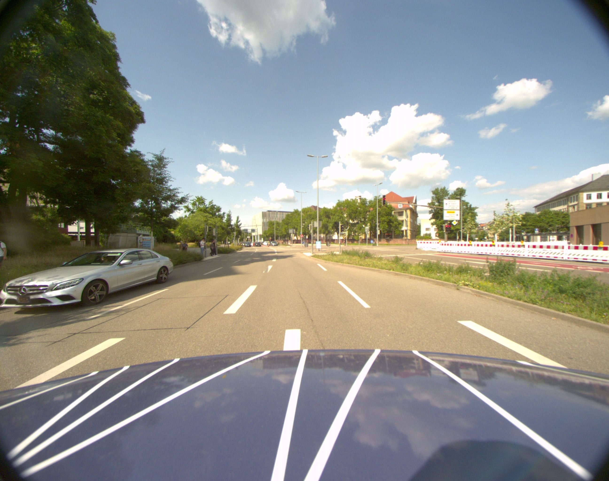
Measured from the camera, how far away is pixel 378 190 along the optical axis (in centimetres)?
4233

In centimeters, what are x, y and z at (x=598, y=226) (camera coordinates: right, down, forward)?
(3018, -170, 2205)

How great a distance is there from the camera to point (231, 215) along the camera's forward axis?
31.3 meters

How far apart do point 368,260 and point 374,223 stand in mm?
68962

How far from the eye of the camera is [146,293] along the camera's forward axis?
742 cm

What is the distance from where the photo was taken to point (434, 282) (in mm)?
7117

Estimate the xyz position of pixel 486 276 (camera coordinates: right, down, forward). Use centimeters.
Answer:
(646, 122, 767)

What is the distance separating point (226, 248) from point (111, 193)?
13.9m

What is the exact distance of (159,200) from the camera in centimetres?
1285

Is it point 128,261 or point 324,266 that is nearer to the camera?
point 128,261

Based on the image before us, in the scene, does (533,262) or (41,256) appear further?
(41,256)

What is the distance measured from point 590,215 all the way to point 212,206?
74763 mm

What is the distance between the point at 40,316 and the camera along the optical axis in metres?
5.26

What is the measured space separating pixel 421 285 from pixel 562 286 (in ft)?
10.3

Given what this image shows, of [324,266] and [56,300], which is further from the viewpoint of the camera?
[324,266]

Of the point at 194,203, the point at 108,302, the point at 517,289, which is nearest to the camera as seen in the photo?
the point at 517,289

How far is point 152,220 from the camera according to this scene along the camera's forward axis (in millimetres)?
12472

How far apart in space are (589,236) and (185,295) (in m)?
37.8

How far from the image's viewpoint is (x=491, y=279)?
683 centimetres

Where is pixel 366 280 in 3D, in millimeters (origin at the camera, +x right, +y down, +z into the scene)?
(2379, 1473, 8344)

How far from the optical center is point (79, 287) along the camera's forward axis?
5.36 meters

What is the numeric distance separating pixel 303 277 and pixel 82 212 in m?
16.6

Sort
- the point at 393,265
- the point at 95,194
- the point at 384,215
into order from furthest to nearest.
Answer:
the point at 384,215, the point at 95,194, the point at 393,265
